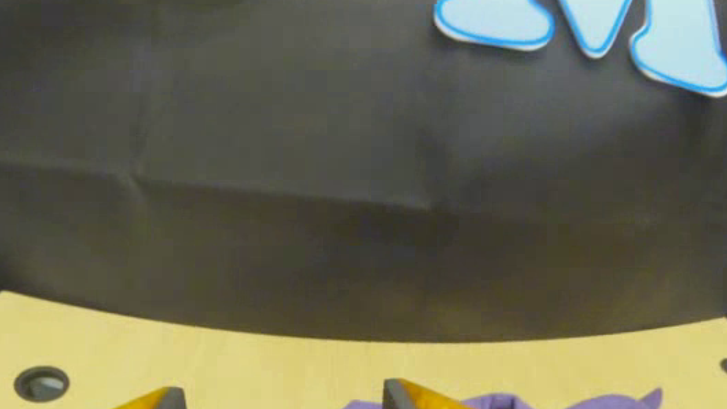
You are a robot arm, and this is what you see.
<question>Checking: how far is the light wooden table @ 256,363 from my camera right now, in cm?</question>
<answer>41.3 centimetres</answer>
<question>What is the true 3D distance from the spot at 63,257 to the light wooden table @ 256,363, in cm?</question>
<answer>29.7 centimetres</answer>
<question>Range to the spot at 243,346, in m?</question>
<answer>0.436 metres</answer>
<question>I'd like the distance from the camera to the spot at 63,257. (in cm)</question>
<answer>46.2 centimetres</answer>
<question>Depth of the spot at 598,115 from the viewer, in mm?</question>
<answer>422 millimetres</answer>
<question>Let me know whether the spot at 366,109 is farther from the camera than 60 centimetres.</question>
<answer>No</answer>
